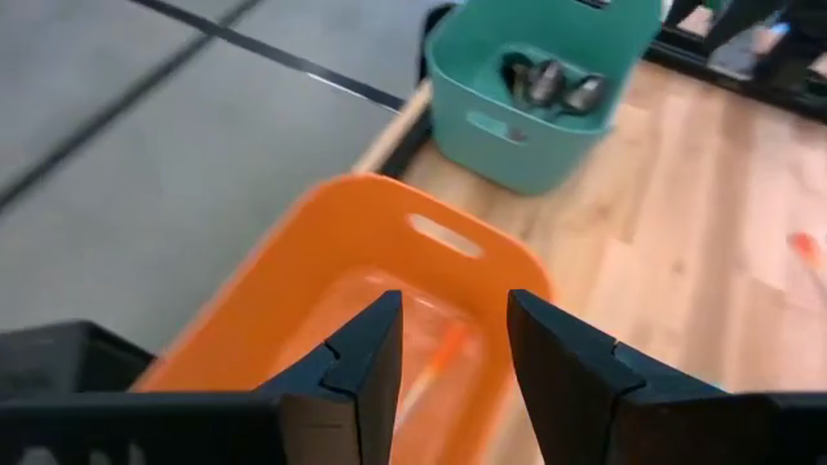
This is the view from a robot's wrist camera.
Vertical direction in the photo, the teal bin seen at column 523, row 150 to the orange bin seen at column 352, row 247: down.
Which way the teal bin seen at column 523, row 150 moves to reach the orange bin seen at column 352, row 247, left or right in the image: left.
